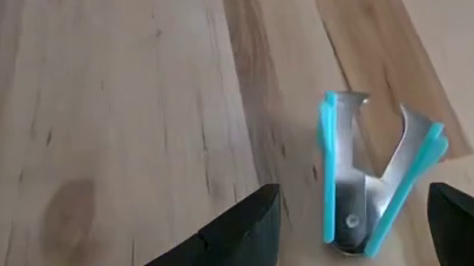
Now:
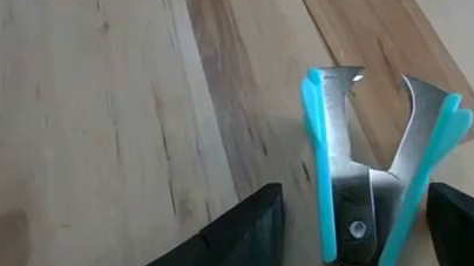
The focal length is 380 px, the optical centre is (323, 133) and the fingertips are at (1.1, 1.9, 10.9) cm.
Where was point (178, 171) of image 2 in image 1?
[213, 160]
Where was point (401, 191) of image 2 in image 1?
[389, 195]
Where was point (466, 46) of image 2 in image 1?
[456, 80]
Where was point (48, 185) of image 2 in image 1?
[110, 162]
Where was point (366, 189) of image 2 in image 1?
[361, 191]
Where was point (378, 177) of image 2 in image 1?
[372, 183]
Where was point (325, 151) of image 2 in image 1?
[332, 159]
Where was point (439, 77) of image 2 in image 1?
[430, 104]
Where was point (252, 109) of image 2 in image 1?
[275, 114]
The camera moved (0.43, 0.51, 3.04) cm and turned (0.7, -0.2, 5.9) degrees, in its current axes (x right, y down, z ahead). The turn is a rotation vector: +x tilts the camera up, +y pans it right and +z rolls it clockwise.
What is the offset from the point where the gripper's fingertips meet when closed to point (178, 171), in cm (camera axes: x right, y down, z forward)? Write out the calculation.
In image 1: (213, 160)
Lens distortion: small
Without the rotation = (213, 160) rotated by (-0.7, 0.2, -5.9) degrees = (218, 176)
Parallax in x = 218 - 178 = 40 px
Pixels from centre = 218 - 323 = -105 px
Depth = (focal length · move right - pixels from centre · move ahead) / parallax = (380 · 0.43 - (-105) · 3.04) / 40 = (163.4 - (-319.2)) / 40 = 482.6 / 40 = 12.1 cm
Right of the camera = (x - centre x) · depth / focal length = (178 - 323) · 12.1 / 380 = -4.6 cm
Down from the camera = (y - centre y) · depth / focal length = (171 - 133) · 12.1 / 380 = 1.2 cm
From the fingertips = (right, down, depth) - fingertips = (-4.6, 1.2, 12.1) - (1.1, 1.9, 10.9) = (-5.7, -0.7, 1.2) cm
Between the fingers? no
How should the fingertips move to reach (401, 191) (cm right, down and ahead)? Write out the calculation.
In image 1: (389, 195)
Lens distortion: small
Without the rotation = (389, 195) rotated by (-0.7, 0.2, -5.9) degrees = (397, 193)
Parallax in x = 397 - 401 = -4 px, too small to triangulate
Estimated depth ≈ 11.1 cm
Right of the camera = (x - centre x) · depth / focal length = (401 - 323) · 11.1 / 380 = 2.3 cm
Down from the camera = (y - centre y) · depth / focal length = (191 - 133) · 11.1 / 380 = 1.7 cm
From the fingertips = (right, down, depth) - fingertips = (2.3, 1.7, 11.1) - (1.1, 1.9, 10.9) = (1.2, -0.2, 0.2) cm
Between the fingers? yes
